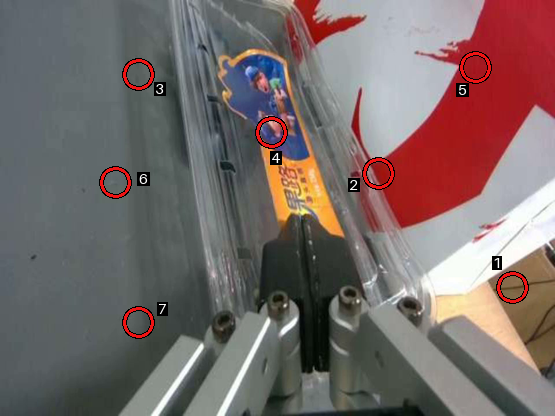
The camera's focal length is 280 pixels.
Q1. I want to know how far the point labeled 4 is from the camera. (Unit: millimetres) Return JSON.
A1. {"estimate_mm": 164}

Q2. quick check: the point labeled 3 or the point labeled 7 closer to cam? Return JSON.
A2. {"estimate": "point labeled 7"}

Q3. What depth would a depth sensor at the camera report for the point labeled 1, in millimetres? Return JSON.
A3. {"estimate_mm": 1212}

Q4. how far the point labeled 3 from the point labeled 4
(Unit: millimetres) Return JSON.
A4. {"estimate_mm": 81}

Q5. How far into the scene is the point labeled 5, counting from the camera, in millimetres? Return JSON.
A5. {"estimate_mm": 180}

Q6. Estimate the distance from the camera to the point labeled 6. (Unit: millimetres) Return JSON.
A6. {"estimate_mm": 121}

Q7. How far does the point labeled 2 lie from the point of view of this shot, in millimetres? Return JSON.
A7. {"estimate_mm": 232}

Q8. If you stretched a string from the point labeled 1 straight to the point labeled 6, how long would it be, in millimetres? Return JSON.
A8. {"estimate_mm": 1561}

